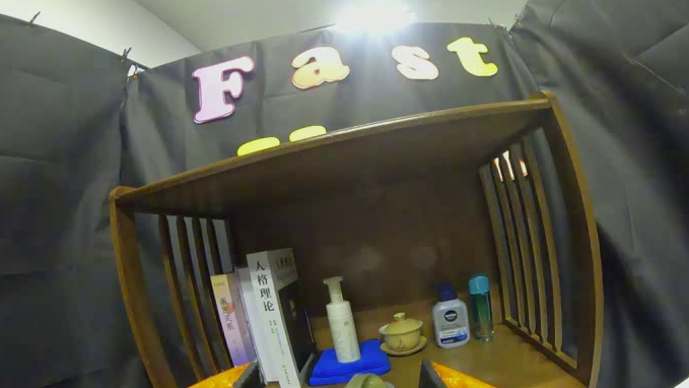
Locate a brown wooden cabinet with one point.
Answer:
(358,283)

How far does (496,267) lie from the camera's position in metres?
0.61

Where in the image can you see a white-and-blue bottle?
(451,316)

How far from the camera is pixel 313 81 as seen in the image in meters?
1.21

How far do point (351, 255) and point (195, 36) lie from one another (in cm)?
286.4

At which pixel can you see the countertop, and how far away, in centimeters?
[500, 365], 39.9 centimeters

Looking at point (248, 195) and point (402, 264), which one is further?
point (402, 264)

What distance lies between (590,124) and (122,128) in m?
1.77

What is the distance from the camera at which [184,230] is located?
19.80 inches

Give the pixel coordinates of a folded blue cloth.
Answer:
(341, 373)

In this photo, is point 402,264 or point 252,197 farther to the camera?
point 402,264

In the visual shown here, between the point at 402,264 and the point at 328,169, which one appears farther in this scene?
the point at 402,264

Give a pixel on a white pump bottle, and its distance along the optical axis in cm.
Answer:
(341,319), 52.8 cm

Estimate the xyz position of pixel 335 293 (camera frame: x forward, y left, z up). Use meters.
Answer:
(0.550, 0.016, -0.195)

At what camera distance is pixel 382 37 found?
1.25 metres

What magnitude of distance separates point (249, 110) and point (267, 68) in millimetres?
226

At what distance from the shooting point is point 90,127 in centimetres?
93.7

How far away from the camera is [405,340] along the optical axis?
0.52 meters

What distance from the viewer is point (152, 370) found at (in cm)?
30.9

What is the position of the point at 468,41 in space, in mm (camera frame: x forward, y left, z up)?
(1233, -527, 780)

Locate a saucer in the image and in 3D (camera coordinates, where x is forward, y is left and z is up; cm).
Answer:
(405, 352), at (51.2, -10.8, -31.5)

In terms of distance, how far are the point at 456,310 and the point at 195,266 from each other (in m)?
0.47

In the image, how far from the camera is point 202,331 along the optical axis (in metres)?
0.46
